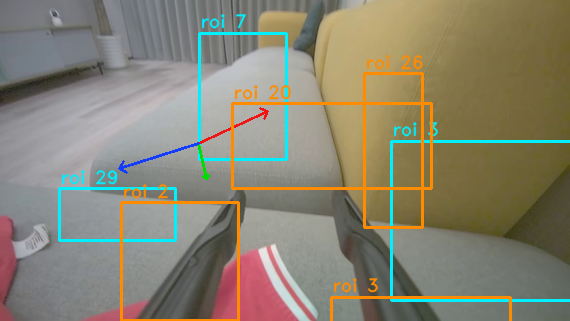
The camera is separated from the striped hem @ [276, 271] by 161mm.
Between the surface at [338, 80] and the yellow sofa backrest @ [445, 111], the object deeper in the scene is the surface at [338, 80].
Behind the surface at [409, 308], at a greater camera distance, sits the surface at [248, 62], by 1336mm.
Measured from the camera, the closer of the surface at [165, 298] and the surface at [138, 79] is the surface at [165, 298].
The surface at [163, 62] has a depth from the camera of 3136mm.
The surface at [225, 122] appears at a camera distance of 550mm.
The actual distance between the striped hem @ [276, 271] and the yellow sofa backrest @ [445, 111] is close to 294mm.
